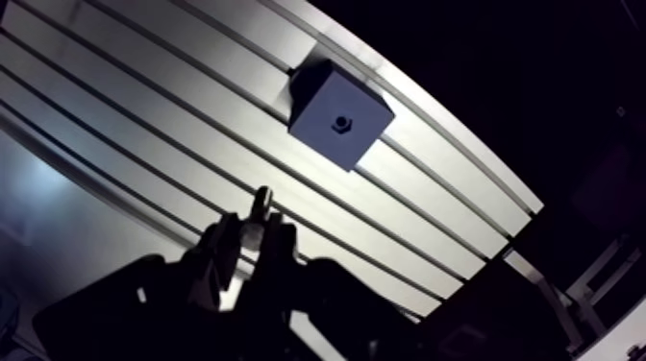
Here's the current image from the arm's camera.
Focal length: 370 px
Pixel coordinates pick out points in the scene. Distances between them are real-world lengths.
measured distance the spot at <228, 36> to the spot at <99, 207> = 29 cm
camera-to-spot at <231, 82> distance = 40 cm
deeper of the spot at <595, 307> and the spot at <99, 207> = the spot at <595, 307>
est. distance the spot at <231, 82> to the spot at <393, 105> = 19 cm
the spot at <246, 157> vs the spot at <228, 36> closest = the spot at <228, 36>
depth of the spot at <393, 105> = 40 cm
